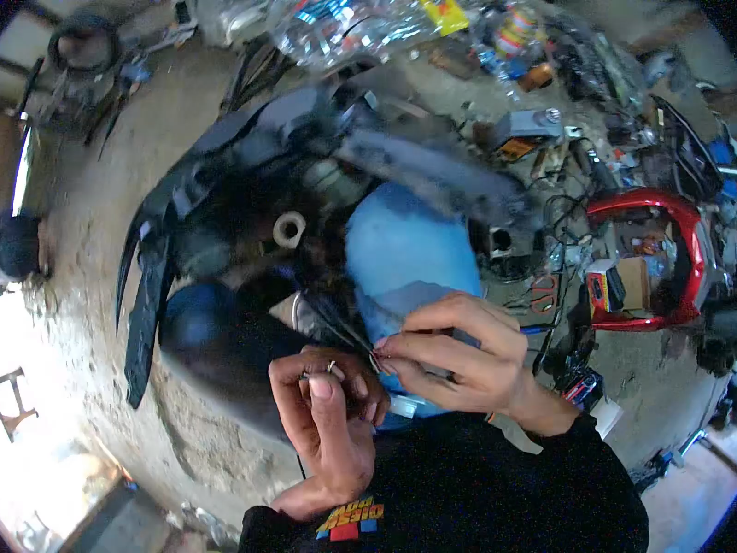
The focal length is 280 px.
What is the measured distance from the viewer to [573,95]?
1.795 ft

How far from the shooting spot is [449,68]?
1.839 ft

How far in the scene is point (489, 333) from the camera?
0.568 feet

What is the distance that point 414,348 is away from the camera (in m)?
0.171

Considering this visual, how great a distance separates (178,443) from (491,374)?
1148 mm

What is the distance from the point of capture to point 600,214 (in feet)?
2.009

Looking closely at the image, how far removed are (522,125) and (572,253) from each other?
1.302 ft

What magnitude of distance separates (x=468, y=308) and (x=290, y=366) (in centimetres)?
12.0

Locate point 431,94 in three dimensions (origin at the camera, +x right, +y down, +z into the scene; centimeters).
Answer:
(16.0, -45.9, 59.4)

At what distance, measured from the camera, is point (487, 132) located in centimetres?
59.5

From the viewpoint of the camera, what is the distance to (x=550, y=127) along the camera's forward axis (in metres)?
0.409

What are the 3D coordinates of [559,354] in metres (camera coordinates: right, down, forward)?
(0.564, 0.227, 0.673)

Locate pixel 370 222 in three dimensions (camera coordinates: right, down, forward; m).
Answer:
(0.001, -0.043, 0.225)

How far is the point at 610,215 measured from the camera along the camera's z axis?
2.036 feet

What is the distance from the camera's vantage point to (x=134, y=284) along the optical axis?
0.649ft
